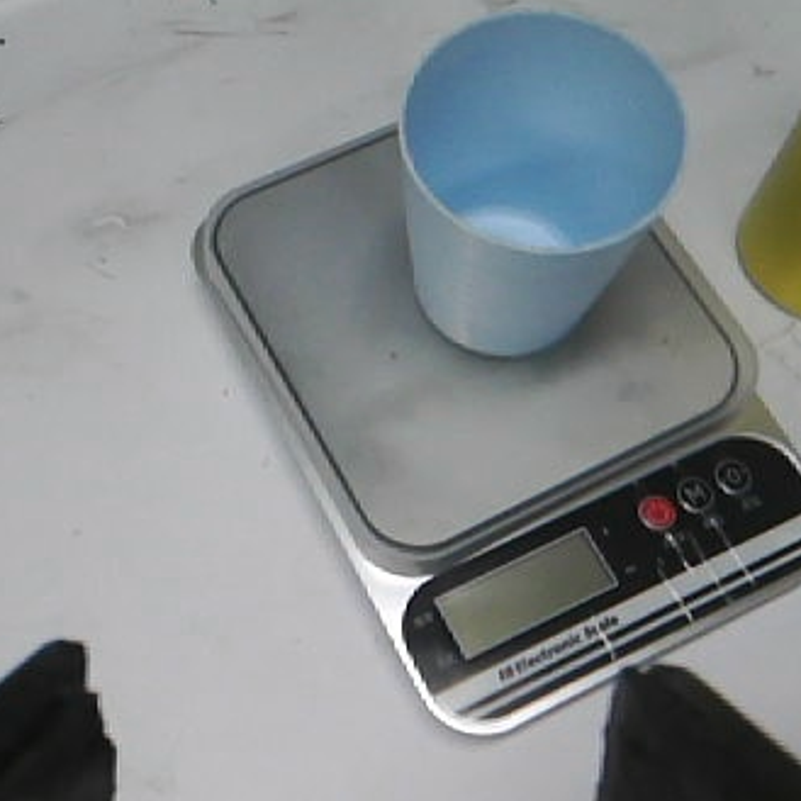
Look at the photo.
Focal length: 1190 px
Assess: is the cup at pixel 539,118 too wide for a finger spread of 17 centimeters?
No.
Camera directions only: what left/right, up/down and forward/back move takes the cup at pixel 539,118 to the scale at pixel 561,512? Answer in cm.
Right by 1.1 centimeters; down by 11.6 centimeters; forward by 2.9 centimeters.
